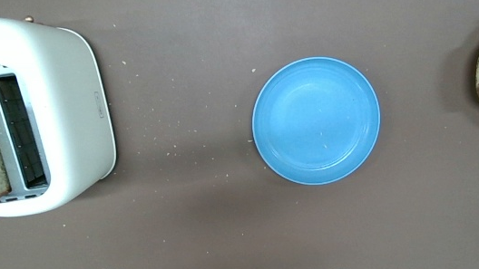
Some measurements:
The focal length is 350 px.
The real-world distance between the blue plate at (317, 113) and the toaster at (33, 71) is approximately three hundred eighty-four millimetres.
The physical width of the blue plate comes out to one hundred ninety-seven millimetres.
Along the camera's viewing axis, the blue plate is five hundred fifty-five millimetres out.
